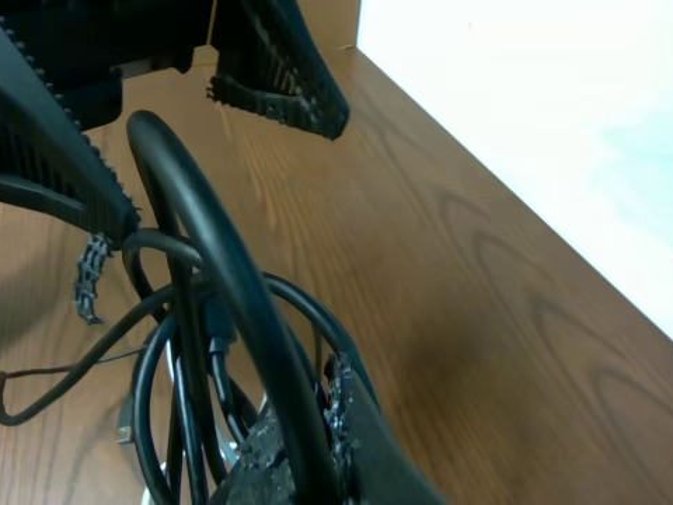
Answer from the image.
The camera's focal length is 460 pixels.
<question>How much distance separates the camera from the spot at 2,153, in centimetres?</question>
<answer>13.1 centimetres</answer>
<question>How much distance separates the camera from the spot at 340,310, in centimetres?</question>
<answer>49.9 centimetres</answer>
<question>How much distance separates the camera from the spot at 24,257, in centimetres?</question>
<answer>52.1 centimetres</answer>
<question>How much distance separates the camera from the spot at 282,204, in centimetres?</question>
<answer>61.8 centimetres</answer>
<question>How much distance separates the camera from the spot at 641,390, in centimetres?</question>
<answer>45.8 centimetres</answer>
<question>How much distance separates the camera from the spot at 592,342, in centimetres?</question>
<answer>49.4 centimetres</answer>
